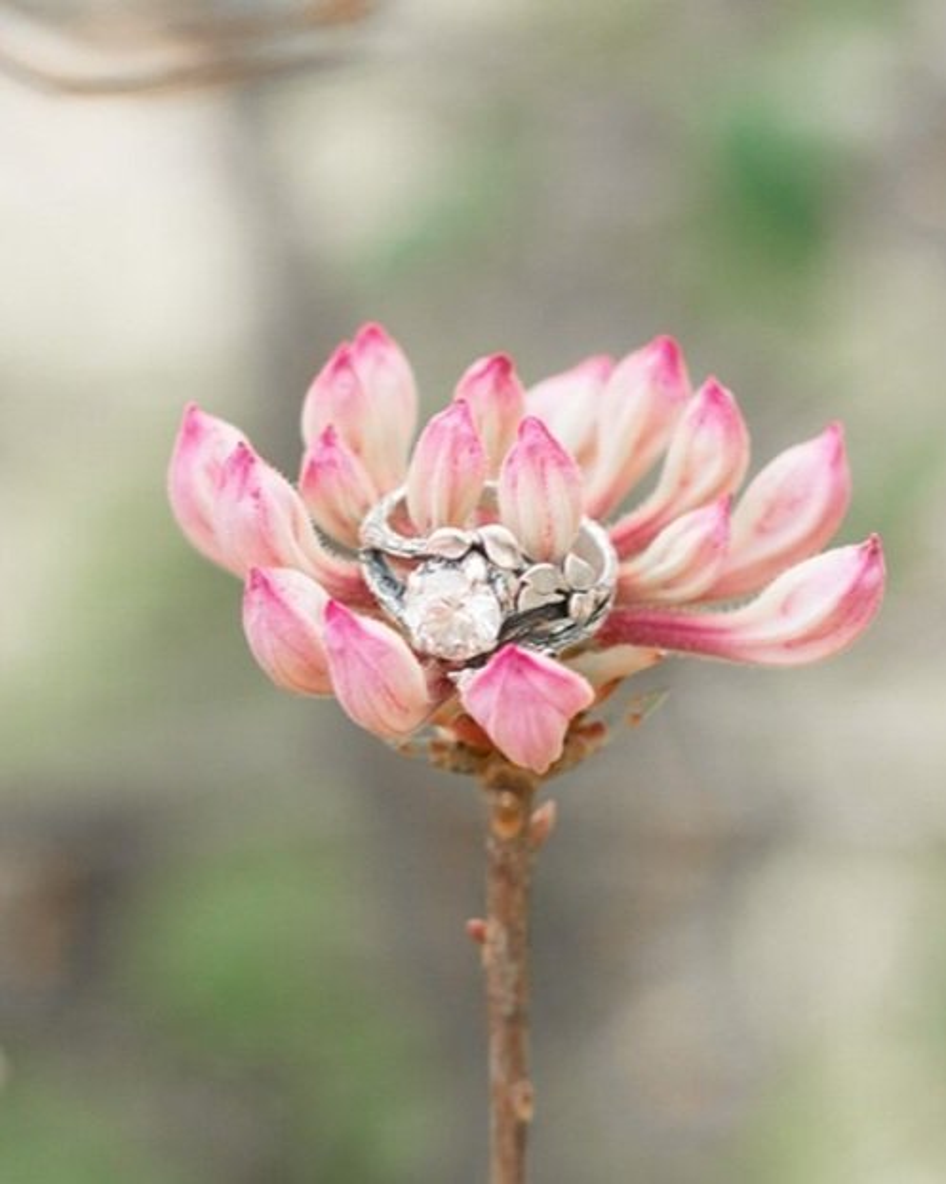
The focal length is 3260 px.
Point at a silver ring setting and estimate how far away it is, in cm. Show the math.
Location: (484, 585)
Edges: (362, 568), (610, 602)
Size in pixels = √((610 - 362)² + (602 - 568)²) = 250 px
True size ≈ 1.9 cm
Depth = focal length · true size / size in pixels = 3260 · 1.9 / 250 = 24.8 cm
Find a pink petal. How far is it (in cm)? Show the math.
Location: (773, 615)
Edges: (602, 642), (880, 589)
Size in pixels = √((880 - 602)² + (642 - 589)²) = 283 px
True size ≈ 2.2 cm
Depth = focal length · true size / size in pixels = 3260 · 2.2 / 283 = 25.3 cm
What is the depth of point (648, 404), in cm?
27.1
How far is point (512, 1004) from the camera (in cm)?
25.2
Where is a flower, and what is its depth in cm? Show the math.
Location: (535, 520)
Edges: (181, 526), (878, 543)
Size in pixels = √((878 - 181)² + (543 - 526)²) = 697 px
True size ≈ 5.5 cm
Depth = focal length · true size / size in pixels = 3260 · 5.5 / 697 = 25.7 cm
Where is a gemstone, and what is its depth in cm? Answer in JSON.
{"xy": [452, 611], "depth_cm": 24.8}
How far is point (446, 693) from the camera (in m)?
0.25
